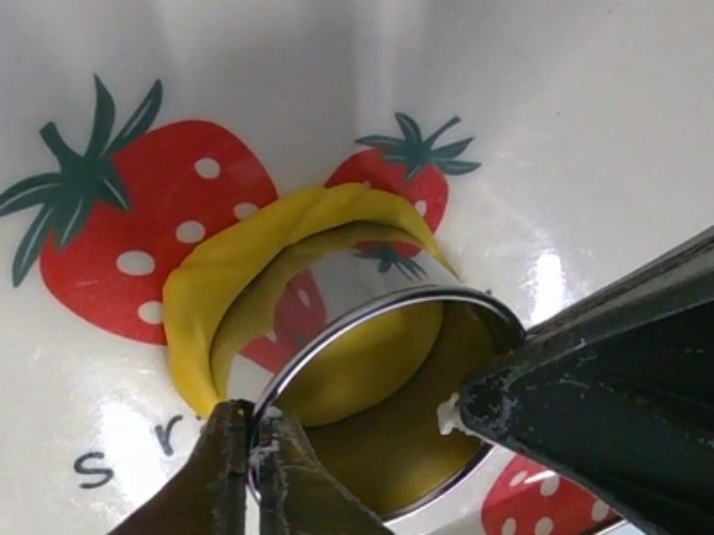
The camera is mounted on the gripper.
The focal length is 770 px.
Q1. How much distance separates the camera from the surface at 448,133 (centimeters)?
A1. Roughly 16.2 cm from the viewpoint.

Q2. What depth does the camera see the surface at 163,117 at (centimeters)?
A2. The camera is 13.2 cm from the surface at 163,117.

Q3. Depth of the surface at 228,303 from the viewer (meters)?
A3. I'd estimate 0.153 m.

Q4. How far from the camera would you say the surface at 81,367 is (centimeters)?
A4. About 15.0 cm.

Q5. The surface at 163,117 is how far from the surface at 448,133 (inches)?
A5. Somewhere around 2.3 in.

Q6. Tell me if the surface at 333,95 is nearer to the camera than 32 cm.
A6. Yes

